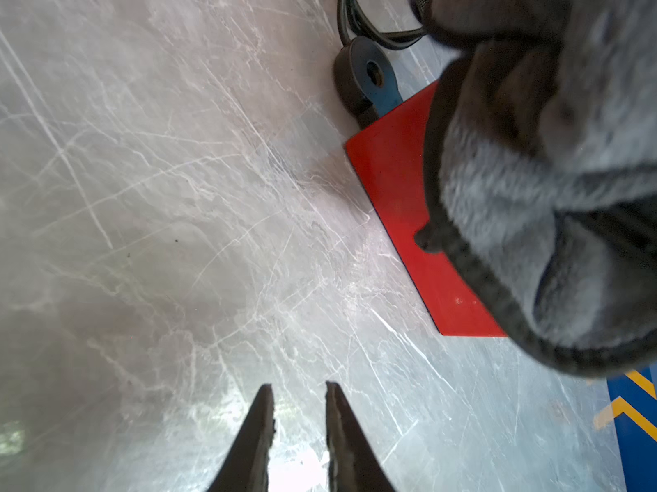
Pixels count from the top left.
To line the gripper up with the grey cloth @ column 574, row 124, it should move 58 mm right and 83 mm up.
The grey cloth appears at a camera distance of 59 mm.
